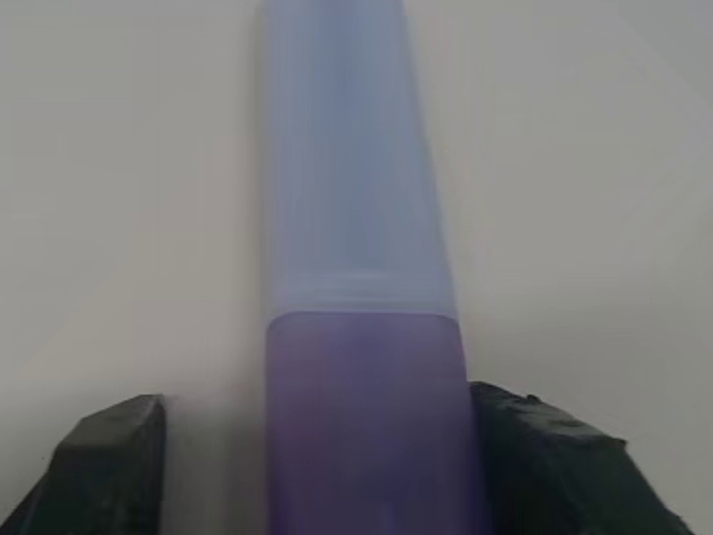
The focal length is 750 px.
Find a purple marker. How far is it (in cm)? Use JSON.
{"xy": [374, 473], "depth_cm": 8.7}
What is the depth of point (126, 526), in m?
0.077
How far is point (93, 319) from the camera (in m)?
0.112
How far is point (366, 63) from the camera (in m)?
0.125
